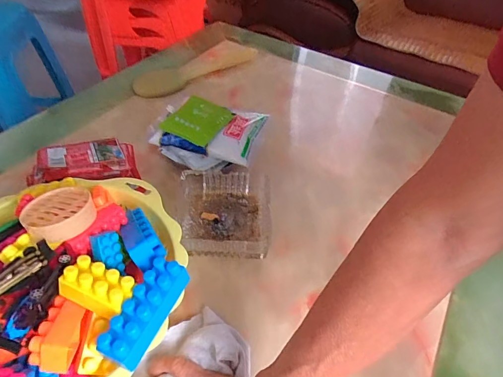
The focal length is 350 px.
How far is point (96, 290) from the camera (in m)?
0.282
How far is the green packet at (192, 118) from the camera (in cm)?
49.5
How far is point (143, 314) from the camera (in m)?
0.279
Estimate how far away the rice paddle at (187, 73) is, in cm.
71.0
